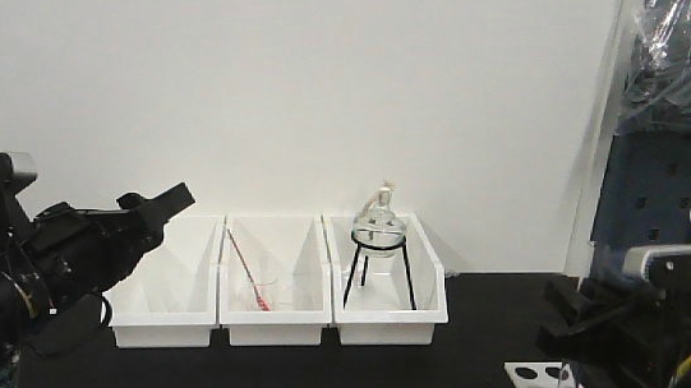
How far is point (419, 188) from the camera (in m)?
1.019
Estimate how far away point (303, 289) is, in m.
1.029
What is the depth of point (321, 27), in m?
0.919
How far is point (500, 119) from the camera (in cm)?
98.5
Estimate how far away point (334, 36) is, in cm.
92.2
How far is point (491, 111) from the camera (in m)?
0.978
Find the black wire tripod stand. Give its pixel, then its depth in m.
(401, 246), 0.997 m
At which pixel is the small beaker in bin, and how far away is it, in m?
(268, 286), 1.020 m
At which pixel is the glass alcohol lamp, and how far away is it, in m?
(379, 232), 0.936 m
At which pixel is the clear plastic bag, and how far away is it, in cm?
(657, 92), 86.7 cm
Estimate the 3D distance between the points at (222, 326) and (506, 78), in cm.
56.9
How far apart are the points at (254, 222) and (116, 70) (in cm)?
31.7
